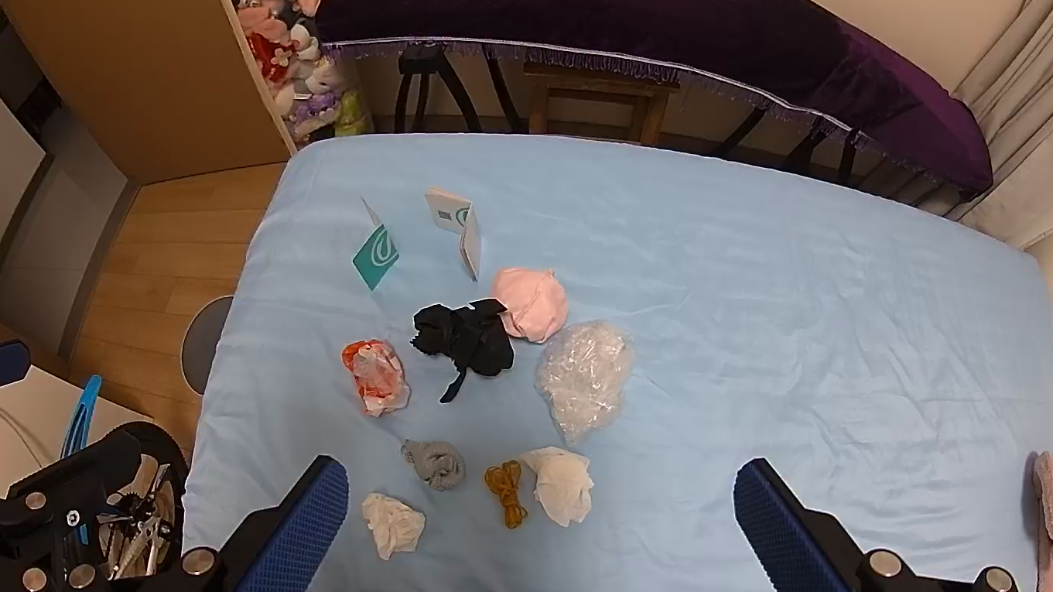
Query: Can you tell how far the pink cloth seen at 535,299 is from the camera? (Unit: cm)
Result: 53.7 cm
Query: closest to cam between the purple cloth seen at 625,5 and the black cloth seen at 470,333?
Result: the black cloth
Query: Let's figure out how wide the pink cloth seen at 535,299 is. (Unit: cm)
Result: 7.7 cm
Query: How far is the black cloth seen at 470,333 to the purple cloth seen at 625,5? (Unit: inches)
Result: 24.7 in
